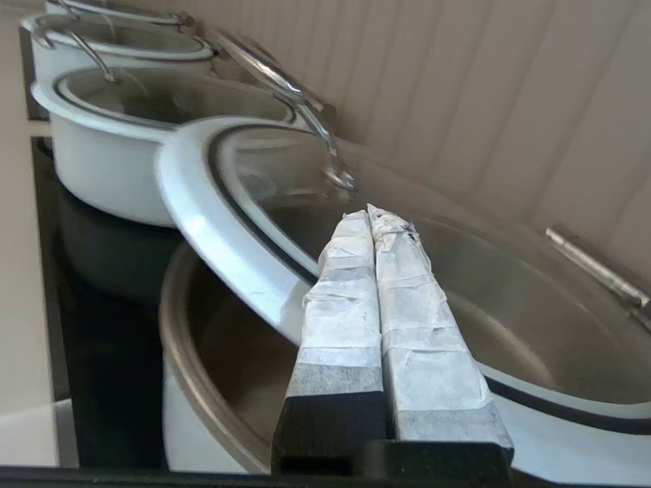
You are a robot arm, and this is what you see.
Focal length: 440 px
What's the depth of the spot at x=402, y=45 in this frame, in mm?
597 millimetres.
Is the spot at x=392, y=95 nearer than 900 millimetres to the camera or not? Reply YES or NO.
YES.
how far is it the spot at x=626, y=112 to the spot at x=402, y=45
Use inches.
12.5 inches.
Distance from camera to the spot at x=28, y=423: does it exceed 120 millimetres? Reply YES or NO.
YES.
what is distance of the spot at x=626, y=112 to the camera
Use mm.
369 millimetres.
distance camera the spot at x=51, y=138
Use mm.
695 millimetres.
